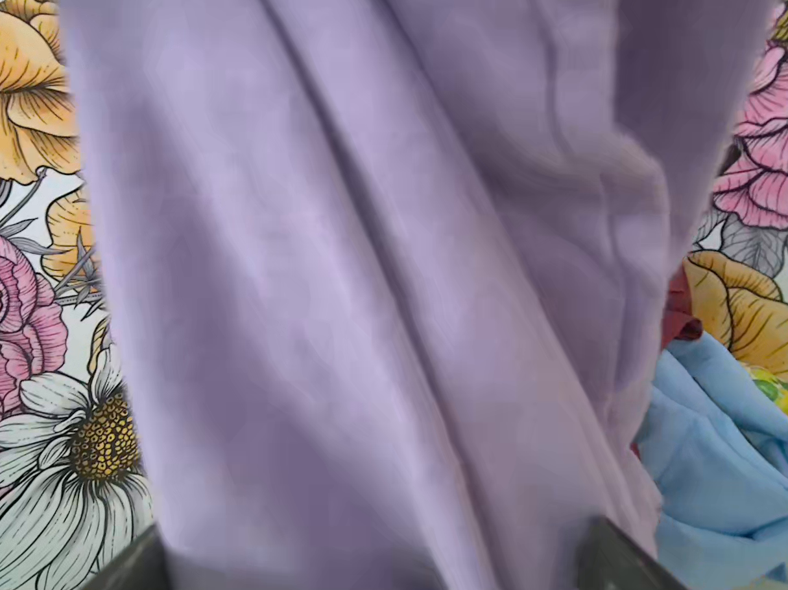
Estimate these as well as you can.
**Question:** If you want to line up with the light blue cloth at column 752, row 489, is it a left or a right move?
**Answer:** For the light blue cloth at column 752, row 489, it's right.

**Question:** How far away from the viewer does the light blue cloth at column 752, row 489 sit? Use centimeters.
**Answer:** Around 21.2 centimetres.

